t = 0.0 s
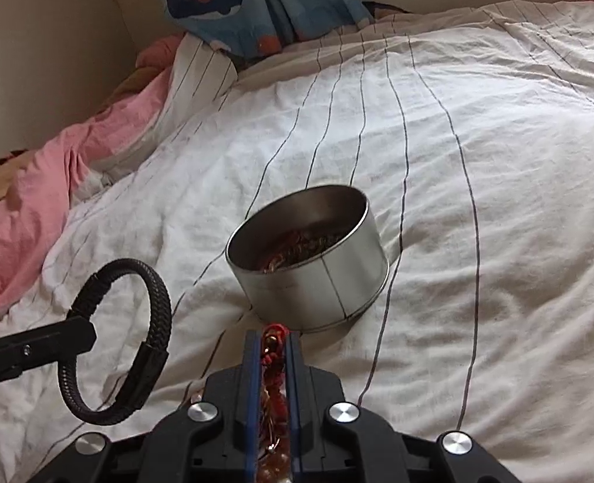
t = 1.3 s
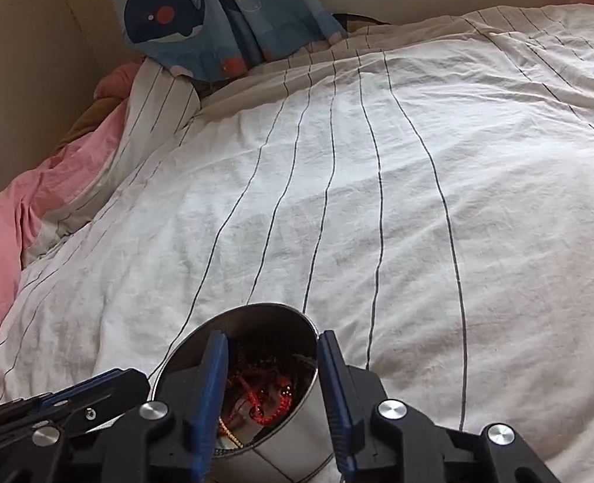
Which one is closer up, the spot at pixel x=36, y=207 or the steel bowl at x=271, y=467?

the steel bowl at x=271, y=467

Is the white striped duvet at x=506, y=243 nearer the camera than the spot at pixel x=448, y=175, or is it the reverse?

the white striped duvet at x=506, y=243

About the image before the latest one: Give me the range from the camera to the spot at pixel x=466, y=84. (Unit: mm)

479 mm

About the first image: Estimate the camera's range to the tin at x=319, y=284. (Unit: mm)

196 mm

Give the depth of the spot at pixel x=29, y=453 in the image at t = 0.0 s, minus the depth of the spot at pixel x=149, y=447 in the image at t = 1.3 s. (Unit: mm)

102 mm

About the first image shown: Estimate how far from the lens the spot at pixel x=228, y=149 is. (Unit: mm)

517 mm

